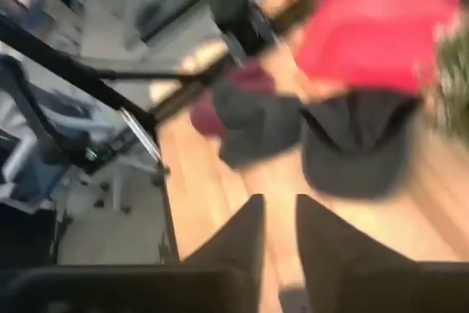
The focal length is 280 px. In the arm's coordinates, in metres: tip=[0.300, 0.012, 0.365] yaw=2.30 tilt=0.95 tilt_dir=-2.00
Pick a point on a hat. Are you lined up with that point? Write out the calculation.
Hat: pixel (356, 125)
Spot straight below the gripper: (391, 279)
Offset right in the picture ≈ -0.004 m
Offset up in the picture ≈ 0.253 m
Picture right, in the arm's axes = (cos(yaw), sin(yaw)) = (cos(2.30), sin(2.30)) = (-0.666, 0.746)
Picture up, in the arm's axes = (-sin(yaw), cos(yaw)) = (-0.746, -0.666)
Move = offset right × picture right + offset up × picture up = -0.004 × (-0.666, 0.746) + 0.253 × (-0.746, -0.666) = (-0.186, -0.171) m
Target = tip + move = (0.300, 0.012) + (-0.186, -0.171) = (0.114, -0.159) m
Distance to move = √((-0.186)² + (-0.171)²) = 0.253 m
Lined up (within 0.02 m)? 0.253 ≥ 0.02, so no
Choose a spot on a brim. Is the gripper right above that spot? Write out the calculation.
Brim: pixel (364, 175)
Spot straight below the gripper: (391, 279)
Offset right in the picture ≈ -0.008 m
Offset up in the picture ≈ 0.160 m
Picture right, in the arm's axes = (cos(yaw), sin(yaw)) = (cos(2.30), sin(2.30)) = (-0.666, 0.746)
Picture up, in the arm's axes = (-sin(yaw), cos(yaw)) = (-0.746, -0.666)
Move = offset right × picture right + offset up × picture up = -0.008 × (-0.666, 0.746) + 0.160 × (-0.746, -0.666) = (-0.114, -0.113) m
Target = tip + move = (0.300, 0.012) + (-0.114, -0.113) = (0.186, -0.101) m
Distance to move = √((-0.114)² + (-0.113)²) = 0.161 m
Lined up (within 0.02 m)? 0.161 ≥ 0.02, so no
